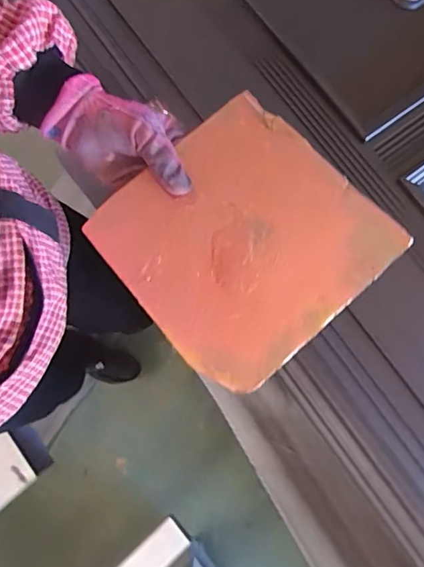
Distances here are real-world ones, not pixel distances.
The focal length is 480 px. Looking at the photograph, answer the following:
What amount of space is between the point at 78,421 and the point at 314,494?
737 mm

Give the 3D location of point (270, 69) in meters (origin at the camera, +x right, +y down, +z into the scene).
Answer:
(0.072, -0.265, 0.559)

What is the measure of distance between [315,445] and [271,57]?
1.651ft

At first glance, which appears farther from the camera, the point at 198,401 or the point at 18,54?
the point at 198,401

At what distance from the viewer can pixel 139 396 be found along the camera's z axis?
4.160 feet

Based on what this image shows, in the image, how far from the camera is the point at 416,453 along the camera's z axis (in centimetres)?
51.0

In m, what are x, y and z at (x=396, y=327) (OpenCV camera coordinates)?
(0.204, 0.047, 0.530)

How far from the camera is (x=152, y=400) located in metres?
1.268

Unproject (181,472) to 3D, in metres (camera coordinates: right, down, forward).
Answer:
(-0.071, 0.450, 1.248)

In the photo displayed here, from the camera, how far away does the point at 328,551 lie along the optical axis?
0.637m

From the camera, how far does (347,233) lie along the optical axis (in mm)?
348

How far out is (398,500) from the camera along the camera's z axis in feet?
1.611

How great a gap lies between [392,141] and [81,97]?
0.398 metres

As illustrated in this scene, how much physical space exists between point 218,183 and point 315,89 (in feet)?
0.921

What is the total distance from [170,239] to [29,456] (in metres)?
0.547

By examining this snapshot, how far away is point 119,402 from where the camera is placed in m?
1.259

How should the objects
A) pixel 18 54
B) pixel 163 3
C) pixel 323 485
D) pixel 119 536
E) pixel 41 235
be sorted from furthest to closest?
pixel 119 536, pixel 323 485, pixel 163 3, pixel 41 235, pixel 18 54

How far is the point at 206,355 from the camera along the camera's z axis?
0.350 metres

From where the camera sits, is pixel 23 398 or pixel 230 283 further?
pixel 23 398

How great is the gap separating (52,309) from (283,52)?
0.399 meters

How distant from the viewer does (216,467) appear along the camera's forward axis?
4.101ft

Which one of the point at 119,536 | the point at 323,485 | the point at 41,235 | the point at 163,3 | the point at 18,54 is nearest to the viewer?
the point at 18,54

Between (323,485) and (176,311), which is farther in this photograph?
(323,485)
